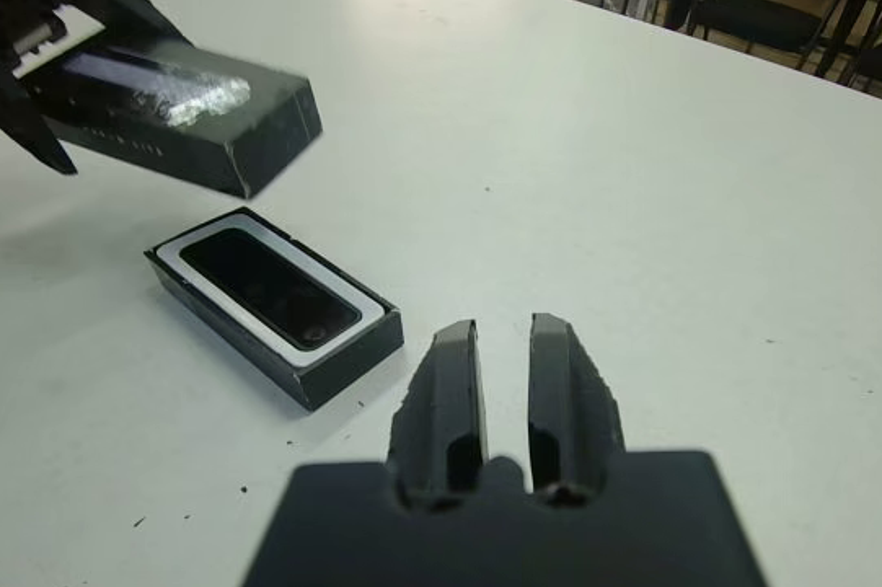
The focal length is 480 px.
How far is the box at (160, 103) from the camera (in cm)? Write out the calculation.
Actual size ~ 12.1 cm
Edge pixels: (40, 68), (306, 147)
Size in pixels = sqrt((306 - 40)**2 + (147 - 68)**2) = 277 px
Depth = focal length * actual size / size in pixels = 480 * 12.1 / 277 = 21.0 cm
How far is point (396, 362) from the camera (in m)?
0.205
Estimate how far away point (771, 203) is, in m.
0.318
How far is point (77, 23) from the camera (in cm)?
44.8
